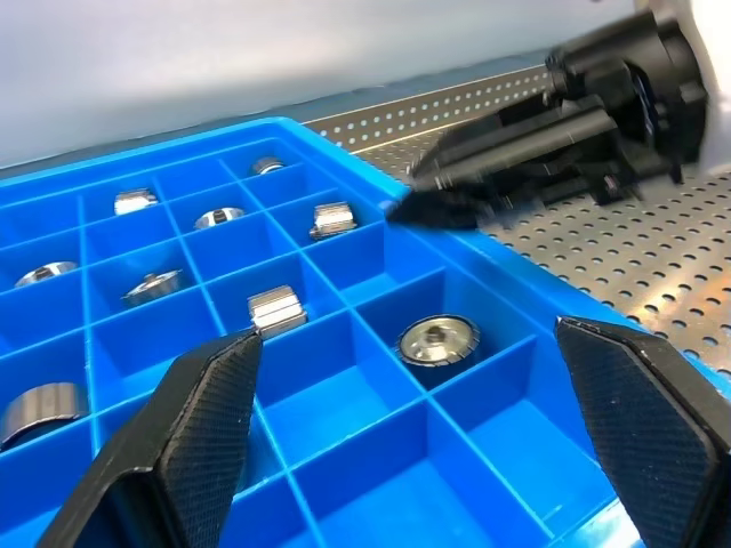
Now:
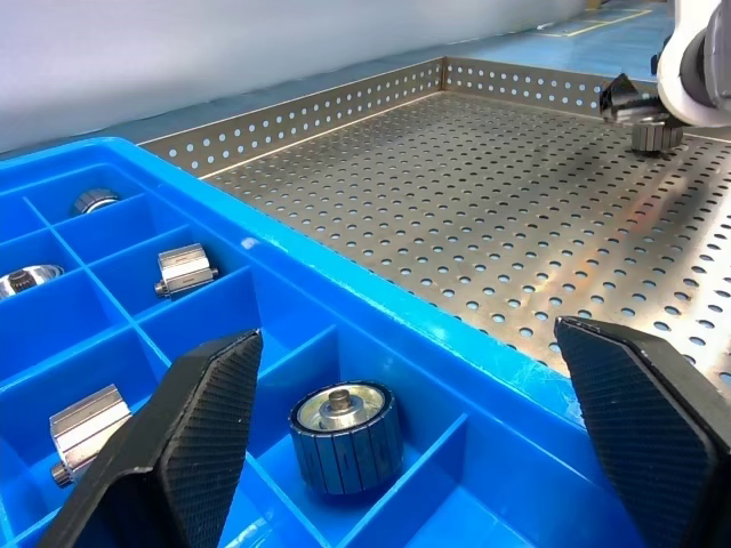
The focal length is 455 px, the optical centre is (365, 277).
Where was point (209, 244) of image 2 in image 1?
[353, 203]
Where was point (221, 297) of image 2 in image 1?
[359, 241]
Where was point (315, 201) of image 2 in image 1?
hidden
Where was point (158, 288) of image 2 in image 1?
[311, 232]
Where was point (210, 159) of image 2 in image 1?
[350, 141]
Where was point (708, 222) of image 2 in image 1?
out of view
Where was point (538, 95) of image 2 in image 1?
hidden
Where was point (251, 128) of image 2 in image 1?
[387, 116]
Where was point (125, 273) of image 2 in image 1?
[289, 219]
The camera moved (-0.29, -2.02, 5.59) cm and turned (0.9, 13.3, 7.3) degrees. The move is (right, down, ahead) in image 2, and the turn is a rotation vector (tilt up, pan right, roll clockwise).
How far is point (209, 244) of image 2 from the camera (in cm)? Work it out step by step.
Match in image 1: (353, 203)
Lens distortion: small
Corrected for the turn = (353, 203) rotated by (-0.9, -13.3, -7.3) degrees = (236, 217)
Parallax in x = 236 − 209 = 27 px
Pixels from centre = 236 − 365 = -129 px
Depth = (focal length × move right − pixels from centre × move ahead) / parallax = (455 × (-0.29) − (-129) × 5.59) / 27 = (-131.95 − (-721.11)) / 27 = 589.16 / 27 = 21.8 cm
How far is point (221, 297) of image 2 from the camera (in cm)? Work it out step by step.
Match in image 1: (359, 241)
Lens distortion: small
Corrected for the turn = (359, 241) rotated by (-0.9, -13.3, -7.3) degrees = (247, 255)
Parallax in y = 255 − 297 = -42 px
Pixels from centre = 255 − 277 = -22 px
Depth = (focal length × move down − pixels from centre × move ahead) / parallax = (455 × (-2.02) − (-22) × 5.59) / (-42) = (-919.1 − (-122.98)) / (-42) = -796.12 / (-42) = 19.0 cm
